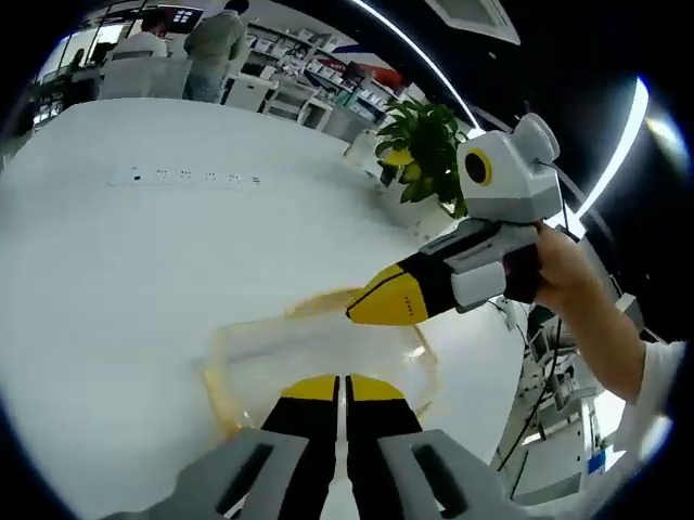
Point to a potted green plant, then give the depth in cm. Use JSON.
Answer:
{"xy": [425, 146], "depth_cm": 42.1}

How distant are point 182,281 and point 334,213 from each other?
0.994ft

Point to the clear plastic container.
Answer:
(315, 352)

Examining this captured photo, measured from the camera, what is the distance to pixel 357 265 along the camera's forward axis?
0.351m

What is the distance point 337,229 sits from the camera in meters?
0.393

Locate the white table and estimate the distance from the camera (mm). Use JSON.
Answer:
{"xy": [163, 271], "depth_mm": 173}

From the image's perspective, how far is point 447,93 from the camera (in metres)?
4.111

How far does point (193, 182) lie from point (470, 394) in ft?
1.774

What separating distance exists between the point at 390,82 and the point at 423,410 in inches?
263.72

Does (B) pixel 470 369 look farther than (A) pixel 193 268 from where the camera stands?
Yes

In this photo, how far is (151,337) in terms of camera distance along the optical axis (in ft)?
0.434

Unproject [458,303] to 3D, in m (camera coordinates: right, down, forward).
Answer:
(0.059, 0.018, 0.106)

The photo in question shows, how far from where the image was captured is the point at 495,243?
112mm

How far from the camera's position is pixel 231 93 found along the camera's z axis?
177.9 cm

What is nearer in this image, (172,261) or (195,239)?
(172,261)

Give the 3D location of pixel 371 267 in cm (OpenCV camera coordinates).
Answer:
(4.7, -0.3, 37.0)

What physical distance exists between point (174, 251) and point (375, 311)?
8.31 inches

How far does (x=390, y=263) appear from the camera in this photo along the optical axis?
1.355 feet

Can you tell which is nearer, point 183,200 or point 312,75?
point 183,200

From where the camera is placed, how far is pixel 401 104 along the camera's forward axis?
0.424m
